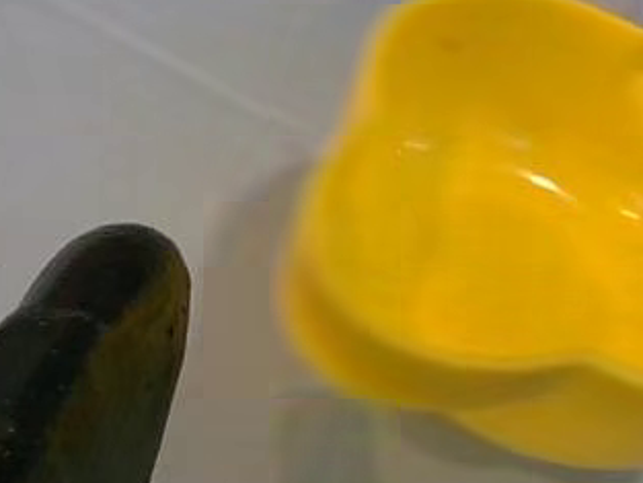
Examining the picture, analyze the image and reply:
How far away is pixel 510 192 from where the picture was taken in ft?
0.697

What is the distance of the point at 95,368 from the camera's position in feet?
0.240

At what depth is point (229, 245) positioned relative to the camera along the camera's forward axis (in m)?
0.195

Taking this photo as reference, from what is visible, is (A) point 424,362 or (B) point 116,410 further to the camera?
(A) point 424,362

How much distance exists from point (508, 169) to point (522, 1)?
0.044 metres

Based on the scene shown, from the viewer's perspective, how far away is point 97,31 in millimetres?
227

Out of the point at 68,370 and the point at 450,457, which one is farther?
the point at 450,457

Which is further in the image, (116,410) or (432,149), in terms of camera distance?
(432,149)

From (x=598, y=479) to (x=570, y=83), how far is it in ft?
0.317

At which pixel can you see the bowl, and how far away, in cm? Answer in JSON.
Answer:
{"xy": [543, 255], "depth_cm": 20.6}

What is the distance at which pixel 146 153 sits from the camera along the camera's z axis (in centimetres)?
20.6

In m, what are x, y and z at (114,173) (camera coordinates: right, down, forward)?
(-0.048, -0.016, 0.199)

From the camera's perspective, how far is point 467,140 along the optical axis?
210 mm

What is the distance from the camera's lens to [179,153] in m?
0.209

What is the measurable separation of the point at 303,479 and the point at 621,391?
6.6 cm

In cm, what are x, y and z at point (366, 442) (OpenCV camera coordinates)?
(1.0, 4.3, 17.7)

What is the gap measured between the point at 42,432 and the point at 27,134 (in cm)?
14.7

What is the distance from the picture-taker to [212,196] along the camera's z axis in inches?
7.99
